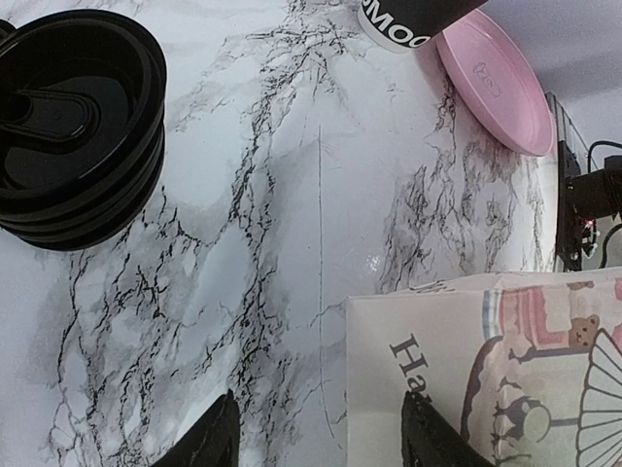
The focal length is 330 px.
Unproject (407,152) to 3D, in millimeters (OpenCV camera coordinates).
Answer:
(66, -64, 227)

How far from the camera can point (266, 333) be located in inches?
6.37

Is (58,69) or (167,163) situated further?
(167,163)

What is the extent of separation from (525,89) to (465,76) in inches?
7.17

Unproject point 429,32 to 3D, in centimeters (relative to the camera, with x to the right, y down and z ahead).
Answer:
(8.9, -16.4, 21.4)

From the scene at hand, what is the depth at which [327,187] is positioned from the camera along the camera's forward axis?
0.192 m

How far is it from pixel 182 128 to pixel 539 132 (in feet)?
1.261

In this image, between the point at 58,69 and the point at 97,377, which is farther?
the point at 97,377

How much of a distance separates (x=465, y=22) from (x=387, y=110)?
220 mm

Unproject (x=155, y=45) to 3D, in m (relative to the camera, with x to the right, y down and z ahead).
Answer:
(-0.060, -0.073, 0.097)

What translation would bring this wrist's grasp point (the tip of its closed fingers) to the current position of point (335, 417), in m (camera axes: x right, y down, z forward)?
(0.010, 0.048, 0.076)

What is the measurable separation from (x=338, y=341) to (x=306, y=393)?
1.34 inches

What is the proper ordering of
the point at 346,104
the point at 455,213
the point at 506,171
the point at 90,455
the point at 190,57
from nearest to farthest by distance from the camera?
the point at 90,455, the point at 190,57, the point at 346,104, the point at 455,213, the point at 506,171

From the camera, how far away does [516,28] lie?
37.1 cm

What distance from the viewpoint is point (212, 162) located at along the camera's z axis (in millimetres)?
165

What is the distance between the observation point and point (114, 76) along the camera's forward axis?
10.6 centimetres

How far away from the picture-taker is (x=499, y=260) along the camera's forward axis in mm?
255

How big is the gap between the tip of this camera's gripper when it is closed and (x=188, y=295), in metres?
0.088

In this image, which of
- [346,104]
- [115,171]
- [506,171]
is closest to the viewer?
[115,171]

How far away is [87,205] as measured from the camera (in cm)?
8.8

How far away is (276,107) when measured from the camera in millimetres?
187

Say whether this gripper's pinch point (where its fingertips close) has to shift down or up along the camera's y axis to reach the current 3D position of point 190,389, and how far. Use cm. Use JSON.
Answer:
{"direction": "down", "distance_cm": 1.9}

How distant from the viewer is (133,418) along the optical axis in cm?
12.5

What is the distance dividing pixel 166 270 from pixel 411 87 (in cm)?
22.9

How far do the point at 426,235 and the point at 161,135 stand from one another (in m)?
0.176

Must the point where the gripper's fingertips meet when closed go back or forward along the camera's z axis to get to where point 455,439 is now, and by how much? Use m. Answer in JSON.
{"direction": "back", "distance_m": 0.030}

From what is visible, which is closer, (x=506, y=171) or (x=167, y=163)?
(x=167, y=163)
